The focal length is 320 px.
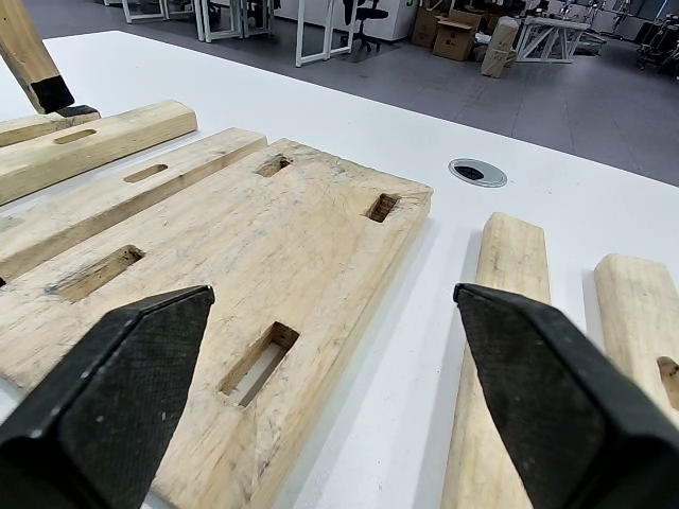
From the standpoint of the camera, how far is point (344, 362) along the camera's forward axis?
0.486 ft

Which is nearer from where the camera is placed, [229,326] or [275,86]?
[229,326]

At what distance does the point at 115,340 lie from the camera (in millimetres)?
61

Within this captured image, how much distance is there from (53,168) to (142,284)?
0.157 m

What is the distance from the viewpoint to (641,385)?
0.154 meters

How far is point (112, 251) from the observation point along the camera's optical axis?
163 millimetres

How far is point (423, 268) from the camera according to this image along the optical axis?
22.3 centimetres

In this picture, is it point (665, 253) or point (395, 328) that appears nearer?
point (395, 328)

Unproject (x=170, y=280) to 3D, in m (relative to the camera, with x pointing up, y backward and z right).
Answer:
(-0.003, -0.153, -0.079)

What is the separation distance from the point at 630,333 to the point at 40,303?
0.290 m

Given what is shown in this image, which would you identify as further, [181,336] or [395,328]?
[395,328]

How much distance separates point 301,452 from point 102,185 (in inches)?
8.08

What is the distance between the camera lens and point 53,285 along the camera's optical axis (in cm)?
14.5

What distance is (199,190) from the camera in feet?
0.688

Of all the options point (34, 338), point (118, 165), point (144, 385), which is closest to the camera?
point (144, 385)

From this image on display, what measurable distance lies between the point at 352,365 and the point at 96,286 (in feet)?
0.435

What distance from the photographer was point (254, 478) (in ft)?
0.331

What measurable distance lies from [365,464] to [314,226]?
0.128 meters

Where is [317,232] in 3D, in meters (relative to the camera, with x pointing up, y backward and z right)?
(0.025, -0.193, -0.012)

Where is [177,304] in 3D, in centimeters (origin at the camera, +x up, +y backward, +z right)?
(-0.8, -7.9, -3.9)

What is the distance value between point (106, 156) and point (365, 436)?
0.284 m

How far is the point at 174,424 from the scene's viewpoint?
78 mm

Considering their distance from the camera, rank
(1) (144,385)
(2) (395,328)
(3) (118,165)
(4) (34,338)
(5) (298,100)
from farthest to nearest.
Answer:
(5) (298,100), (3) (118,165), (2) (395,328), (4) (34,338), (1) (144,385)
